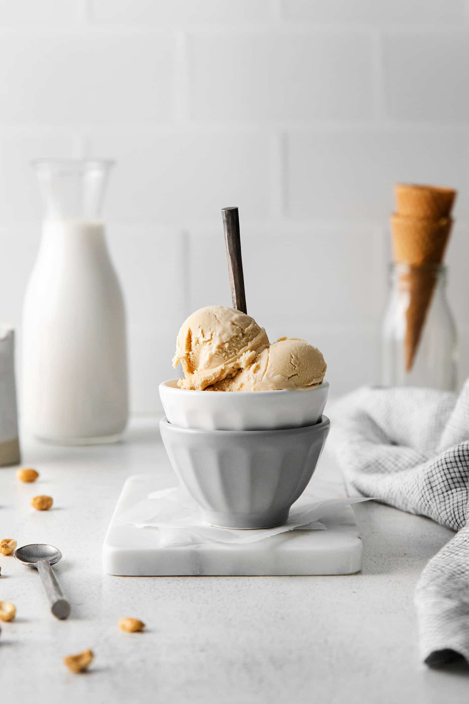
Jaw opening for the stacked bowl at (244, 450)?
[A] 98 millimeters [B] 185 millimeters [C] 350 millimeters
[A]

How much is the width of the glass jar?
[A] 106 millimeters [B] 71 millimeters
[B]

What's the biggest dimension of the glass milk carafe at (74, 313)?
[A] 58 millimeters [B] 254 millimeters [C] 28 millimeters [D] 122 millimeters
[B]

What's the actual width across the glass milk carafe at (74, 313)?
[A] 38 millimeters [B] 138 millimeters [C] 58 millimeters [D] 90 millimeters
[D]

